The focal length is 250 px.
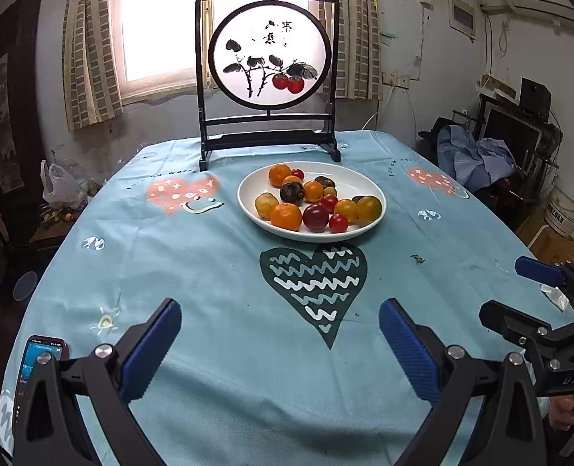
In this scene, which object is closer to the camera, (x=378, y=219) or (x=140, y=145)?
(x=378, y=219)

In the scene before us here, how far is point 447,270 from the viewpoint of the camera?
30.9cm

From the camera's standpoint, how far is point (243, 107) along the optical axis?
1104mm

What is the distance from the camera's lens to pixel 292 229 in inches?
13.92

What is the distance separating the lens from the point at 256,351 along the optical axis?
0.743 ft

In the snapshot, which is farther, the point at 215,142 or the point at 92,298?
the point at 215,142

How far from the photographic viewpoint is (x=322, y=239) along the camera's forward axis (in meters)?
0.327

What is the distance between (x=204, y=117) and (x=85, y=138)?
1.050 m

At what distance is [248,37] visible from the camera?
45.5cm

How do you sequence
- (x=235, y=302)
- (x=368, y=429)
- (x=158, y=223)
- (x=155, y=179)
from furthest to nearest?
(x=155, y=179), (x=158, y=223), (x=235, y=302), (x=368, y=429)

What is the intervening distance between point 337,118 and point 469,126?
2.941 ft

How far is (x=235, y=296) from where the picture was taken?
0.921 feet

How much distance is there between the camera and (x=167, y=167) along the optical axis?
1.880 feet

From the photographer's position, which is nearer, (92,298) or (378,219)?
(92,298)

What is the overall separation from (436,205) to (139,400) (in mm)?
570

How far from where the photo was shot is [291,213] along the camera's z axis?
34.9cm

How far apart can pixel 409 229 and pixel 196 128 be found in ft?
3.672

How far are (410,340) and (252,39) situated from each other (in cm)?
64.9

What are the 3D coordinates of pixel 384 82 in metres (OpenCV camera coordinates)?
(0.553, -0.837, 1.109)

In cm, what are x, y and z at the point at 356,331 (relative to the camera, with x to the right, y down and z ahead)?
(7.6, 10.7, 24.7)

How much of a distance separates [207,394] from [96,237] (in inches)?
13.14

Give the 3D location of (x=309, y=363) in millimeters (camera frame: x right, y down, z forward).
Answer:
(23, 128, 218)

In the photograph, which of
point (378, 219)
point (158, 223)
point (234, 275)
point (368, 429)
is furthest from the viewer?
point (158, 223)
